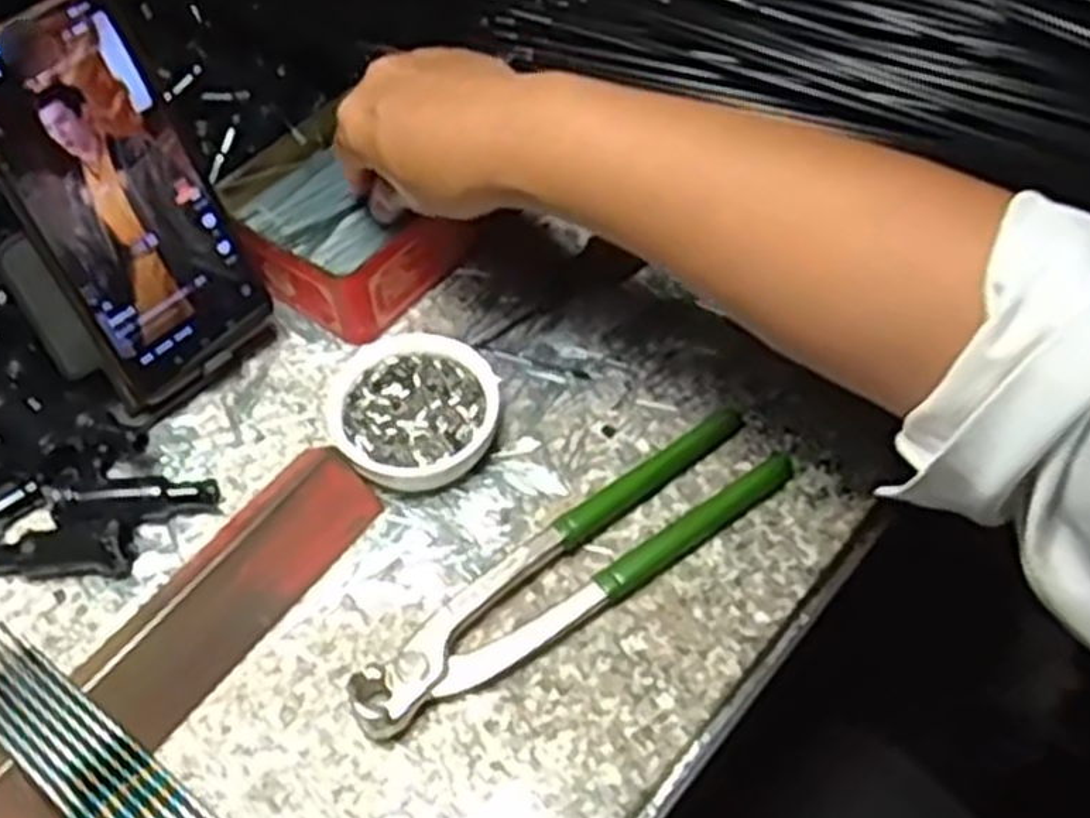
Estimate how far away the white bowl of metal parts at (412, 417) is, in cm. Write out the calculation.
Opposite edges: (323, 411), (500, 411)
Real span ≈ 7.8 cm
Apparent span = 500 − 323 = 177 px
Focal length ≈ 1100 px
Depth = focal length × real span / apparent span = 1100 × 7.8 / 177 = 48.5 cm
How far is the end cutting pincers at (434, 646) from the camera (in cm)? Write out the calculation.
Opposite edges: (365, 734), (780, 458)
Real span ≈ 19.6 cm
Apparent span = √((780 − 365)² + (734 − 458)²) = 498 px
Depth = focal length × real span / apparent span = 1100 × 19.6 / 498 = 43.3 cm
